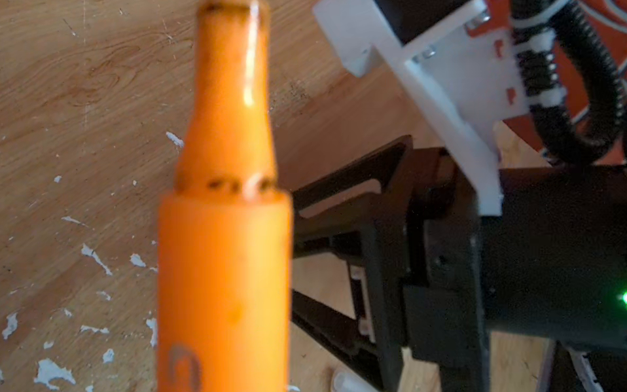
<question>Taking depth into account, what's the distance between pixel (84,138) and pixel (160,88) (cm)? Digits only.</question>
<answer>7.7</answer>
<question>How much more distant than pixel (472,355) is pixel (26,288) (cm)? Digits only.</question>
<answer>4.3</answer>
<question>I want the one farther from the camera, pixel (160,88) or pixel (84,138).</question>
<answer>pixel (160,88)</answer>
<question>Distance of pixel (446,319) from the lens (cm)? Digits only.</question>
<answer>15.5</answer>
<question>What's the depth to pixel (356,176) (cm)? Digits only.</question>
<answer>22.8</answer>
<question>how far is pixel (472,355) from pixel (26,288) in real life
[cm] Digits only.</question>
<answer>19.6</answer>
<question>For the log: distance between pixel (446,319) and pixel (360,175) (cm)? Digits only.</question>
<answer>8.6</answer>
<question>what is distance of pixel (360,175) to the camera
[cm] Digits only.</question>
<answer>22.6</answer>
